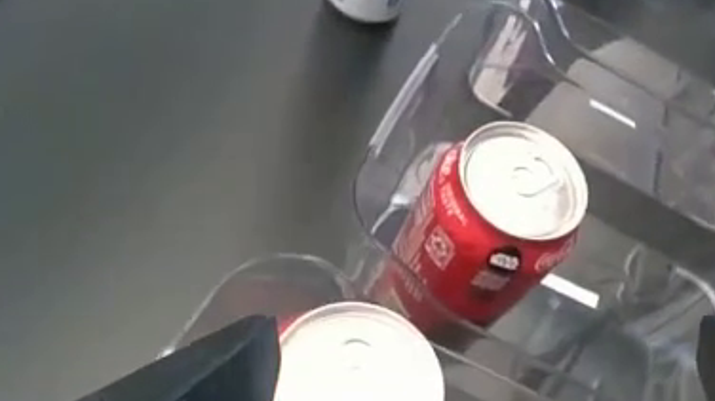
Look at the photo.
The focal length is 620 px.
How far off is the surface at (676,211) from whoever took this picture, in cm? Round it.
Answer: 41
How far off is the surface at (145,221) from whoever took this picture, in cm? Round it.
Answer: 34
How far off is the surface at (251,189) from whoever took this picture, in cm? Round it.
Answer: 36
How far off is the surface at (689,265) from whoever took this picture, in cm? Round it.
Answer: 39
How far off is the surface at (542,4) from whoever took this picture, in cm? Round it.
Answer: 50
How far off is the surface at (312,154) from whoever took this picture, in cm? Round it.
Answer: 38
